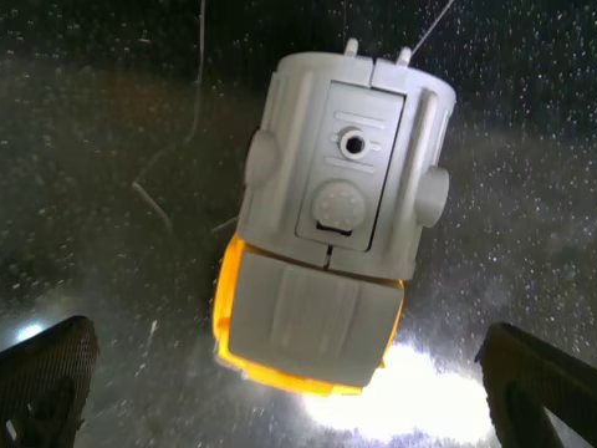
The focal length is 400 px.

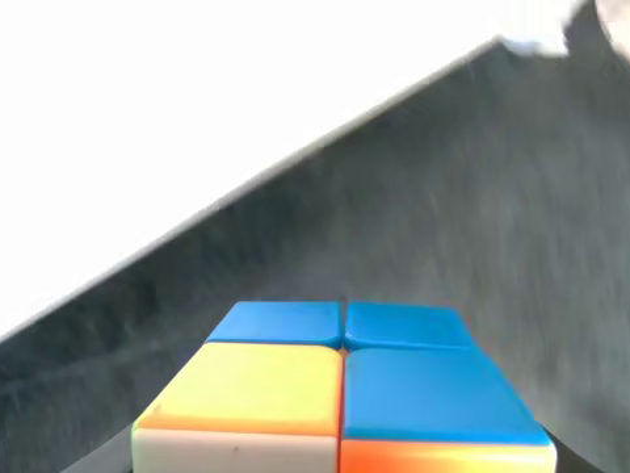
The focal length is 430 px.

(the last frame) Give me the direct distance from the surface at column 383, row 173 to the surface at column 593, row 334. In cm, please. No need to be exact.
Roughly 17cm.
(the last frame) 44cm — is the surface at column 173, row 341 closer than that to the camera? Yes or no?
Yes.
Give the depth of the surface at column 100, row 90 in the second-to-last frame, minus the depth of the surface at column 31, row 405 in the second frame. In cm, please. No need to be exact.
-10cm.
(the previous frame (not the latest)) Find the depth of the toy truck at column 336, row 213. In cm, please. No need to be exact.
Roughly 9cm.
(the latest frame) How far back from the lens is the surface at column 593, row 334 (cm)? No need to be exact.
Roughly 26cm.
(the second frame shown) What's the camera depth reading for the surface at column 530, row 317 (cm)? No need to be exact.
Roughly 26cm.
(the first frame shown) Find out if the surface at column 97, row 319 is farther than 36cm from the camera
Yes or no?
No.
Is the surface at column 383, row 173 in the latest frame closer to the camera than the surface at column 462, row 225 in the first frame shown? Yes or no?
No.
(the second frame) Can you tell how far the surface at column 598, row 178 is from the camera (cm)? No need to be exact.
Roughly 28cm.
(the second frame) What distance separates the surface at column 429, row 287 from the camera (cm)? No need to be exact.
Roughly 27cm.
